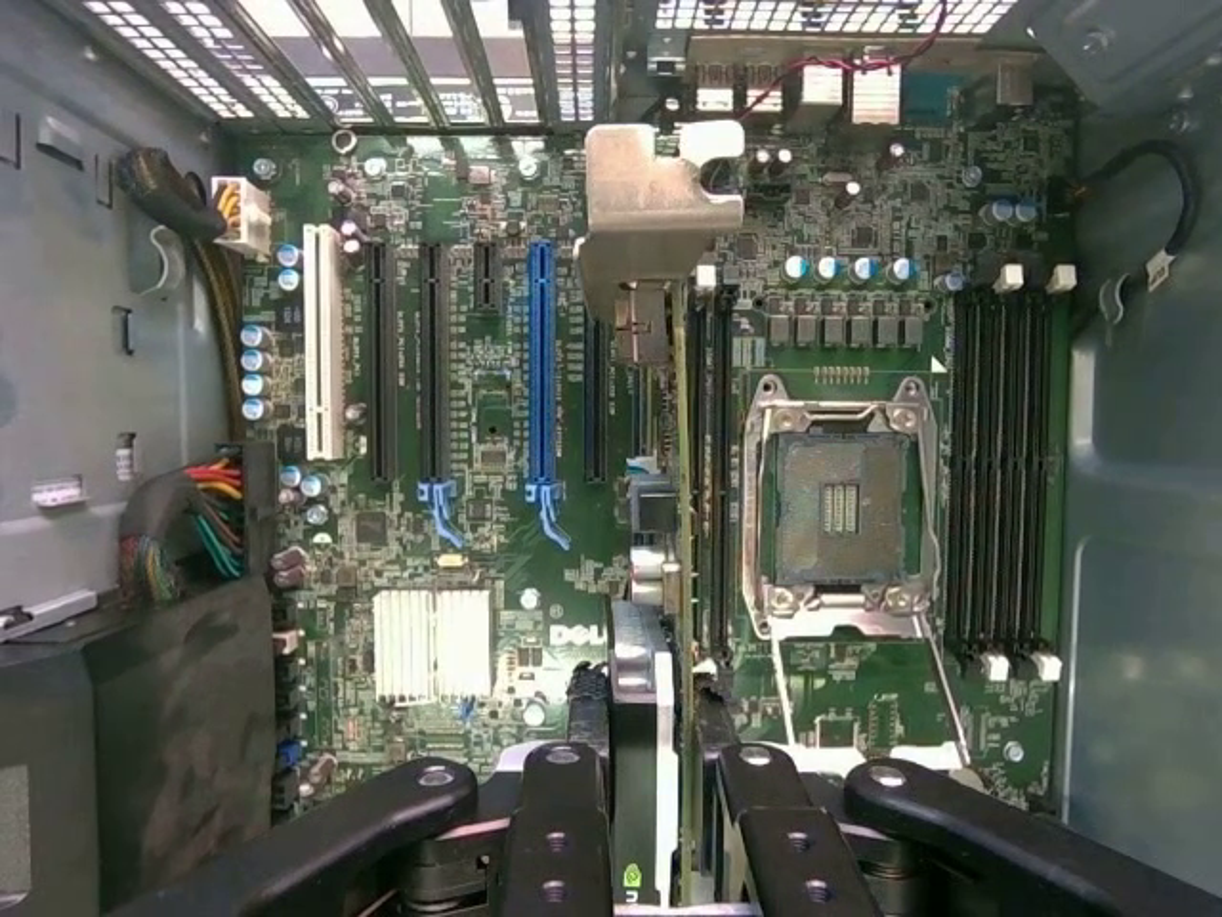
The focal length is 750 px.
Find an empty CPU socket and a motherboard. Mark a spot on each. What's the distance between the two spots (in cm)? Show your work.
Empty CPU socket: at (842, 507), depth ≈ 29.4 cm
Motherboard: at (478, 631), depth ≈ 29.1 cm
Offset across the image ≈ 15.0 cm
Depth offset = 29.4 - 29.1 = 0.3 cm
Distance = √(offset across the image² + depth offset²) = √(15.0² + 0.3²) = 15.0 cm
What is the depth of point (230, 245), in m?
0.266
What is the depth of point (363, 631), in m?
0.294
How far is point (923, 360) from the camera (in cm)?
29.2
